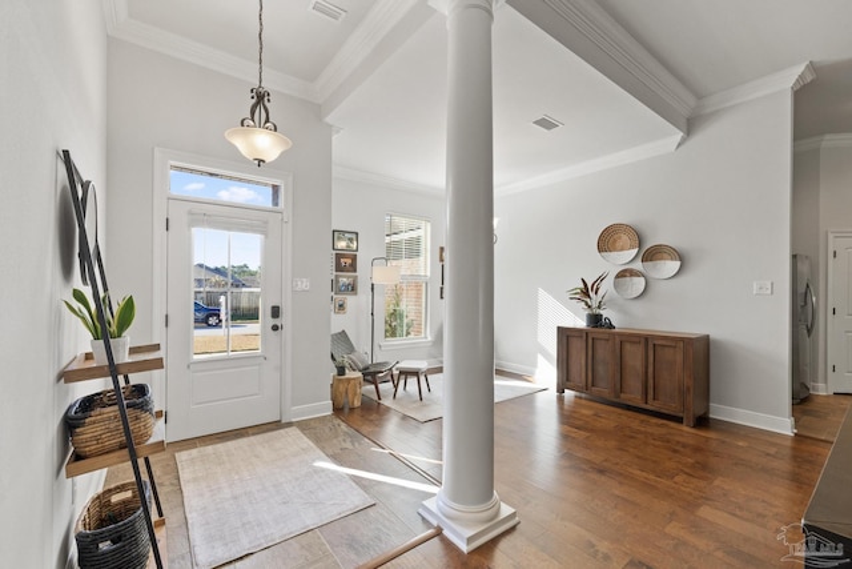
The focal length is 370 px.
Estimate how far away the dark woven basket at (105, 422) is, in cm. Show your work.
Edges: (65, 428), (154, 405)
True span ≈ 36.4 cm
Apparent span = √((154 − 65)² + (428 − 405)²) = 92 px
Depth = focal length × true span ÷ apparent span = 370 × 36.4 ÷ 92 = 146.4 cm
